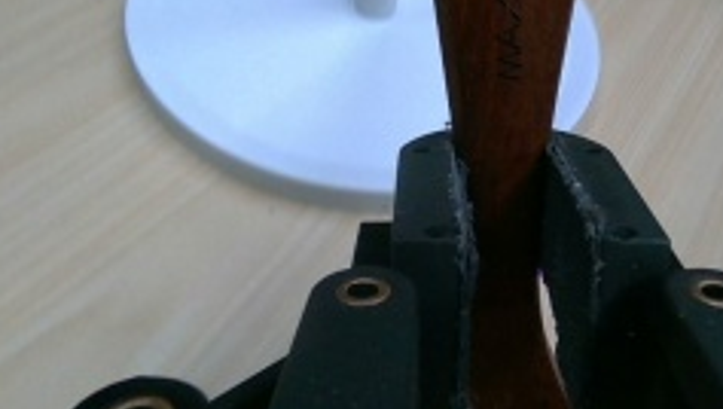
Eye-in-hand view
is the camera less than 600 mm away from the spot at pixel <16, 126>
Yep.
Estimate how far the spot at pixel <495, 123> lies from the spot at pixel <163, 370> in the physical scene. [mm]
I get 150 mm.
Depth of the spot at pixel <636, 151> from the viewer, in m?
Maybe 0.272 m.
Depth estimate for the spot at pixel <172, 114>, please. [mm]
248 mm, roughly.
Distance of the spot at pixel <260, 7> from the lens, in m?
It's 0.288 m away.
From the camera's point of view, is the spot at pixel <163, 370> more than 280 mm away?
Nope.
